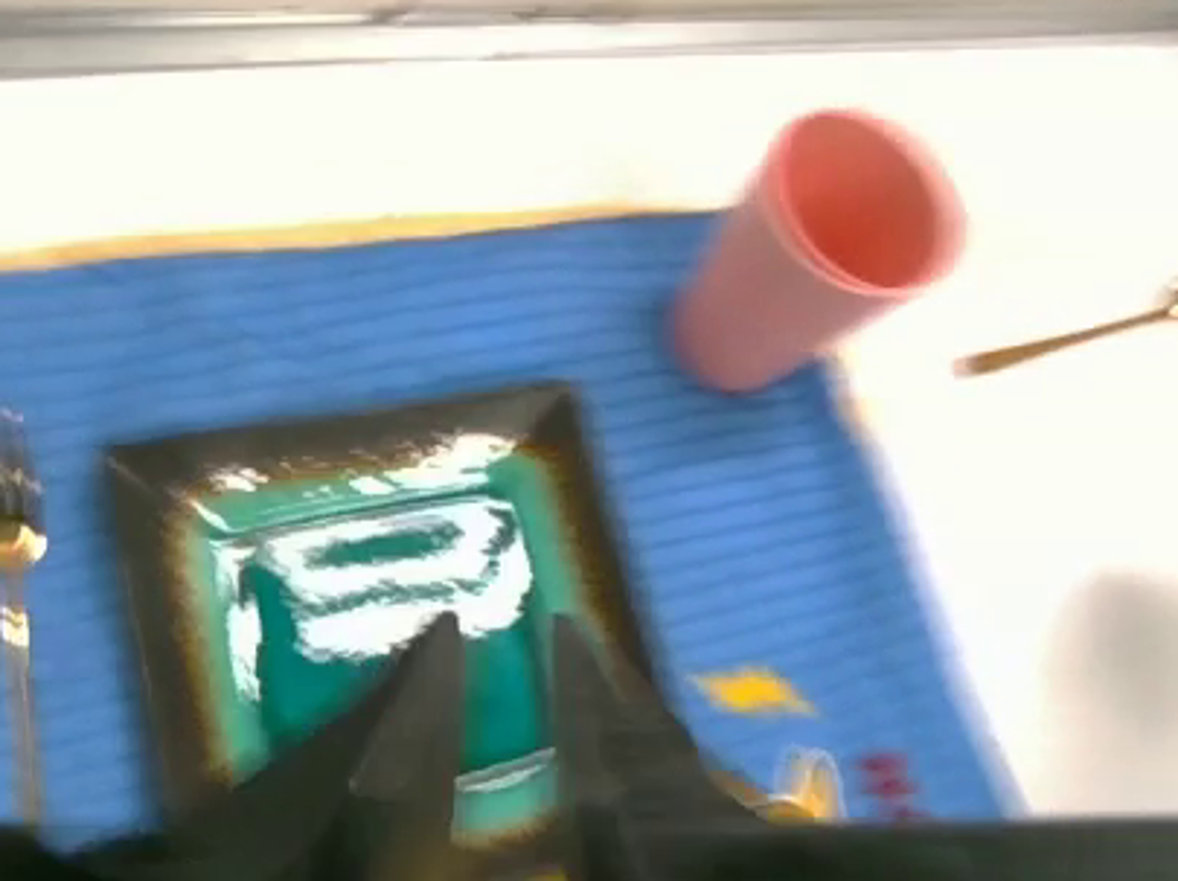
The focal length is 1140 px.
**Question:** gripper aperture needed for the cup? Use cm. Tell me briefly.
**Answer:** 7.5 centimetres, roughly.

**Question:** What is the length of the cup at its widest or tallest, whichever is longer? Use cm. Tell me briefly.
**Answer:** Probably 13.1 centimetres.

**Question:** Where along the depth axis is the cup, counting from the camera? Use cm. Answer in a sentence.
**Answer:** It's about 50.4 centimetres away.

